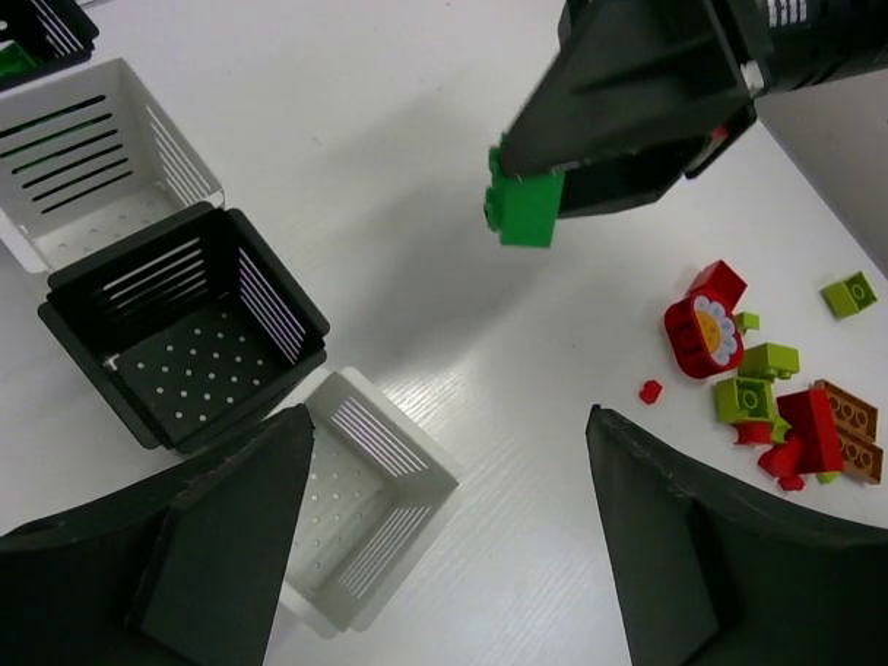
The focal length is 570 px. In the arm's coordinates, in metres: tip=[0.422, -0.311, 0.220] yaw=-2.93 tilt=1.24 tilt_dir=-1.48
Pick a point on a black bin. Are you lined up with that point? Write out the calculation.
Black bin: at (186, 322)
Going straight down, the gripper lands at: (347, 500)
Gap right in the picture ≈ -0.098 m
Gap up in the picture ≈ 0.097 m
Picture right, in the arm's axes = (cos(yaw), sin(yaw)) = (cos(-2.93), sin(-2.93)) = (-0.978, -0.210)
Picture up, in the arm's axes = (-sin(yaw), cos(yaw)) = (0.210, -0.978)
Move = gap right × picture right + gap up × picture up = -0.098 × (-0.978, -0.210) + 0.097 × (0.210, -0.978) = (0.116, -0.074) m
Target = tip + move = (0.422, -0.311) + (0.116, -0.074) = (0.538, -0.385) m
Length of the move = √(0.116² + (-0.074)²) = 0.138 m
Lined up (within 0.02 m)? 0.138 ≥ 0.02, so no
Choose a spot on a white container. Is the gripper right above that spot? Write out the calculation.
White container: at (98, 164)
Going straight down, the gripper lands at: (347, 500)
Gap right in the picture ≈ -0.145 m
Gap up in the picture ≈ 0.162 m
Picture right, in the arm's axes = (cos(yaw), sin(yaw)) = (cos(-2.93), sin(-2.93)) = (-0.978, -0.210)
Picture up, in the arm's axes = (-sin(yaw), cos(yaw)) = (0.210, -0.978)
Move = gap right × picture right + gap up × picture up = -0.145 × (-0.978, -0.210) + 0.162 × (0.210, -0.978) = (0.176, -0.128) m
Target = tip + move = (0.422, -0.311) + (0.176, -0.128) = (0.598, -0.439) m
Length of the move = √(0.176² + (-0.128)²) = 0.218 m
Lined up (within 0.02 m)? 0.218 ≥ 0.02, so no
